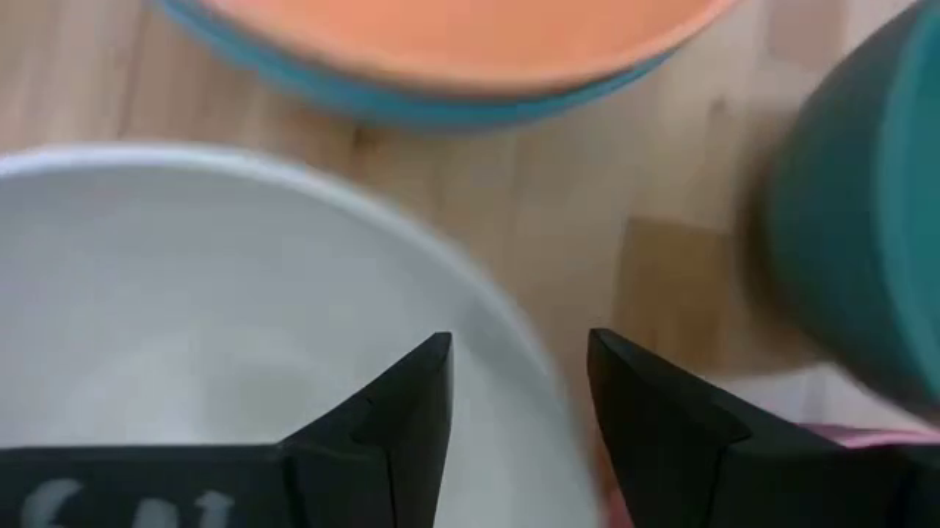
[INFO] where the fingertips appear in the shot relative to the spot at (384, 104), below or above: below
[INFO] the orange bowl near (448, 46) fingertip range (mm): 108
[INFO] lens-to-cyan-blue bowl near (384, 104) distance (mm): 84
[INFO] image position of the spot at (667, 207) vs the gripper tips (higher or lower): higher
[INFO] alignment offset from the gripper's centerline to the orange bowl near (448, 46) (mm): left 19 / up 71
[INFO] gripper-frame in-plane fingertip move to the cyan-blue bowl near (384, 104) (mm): left 26 / up 54
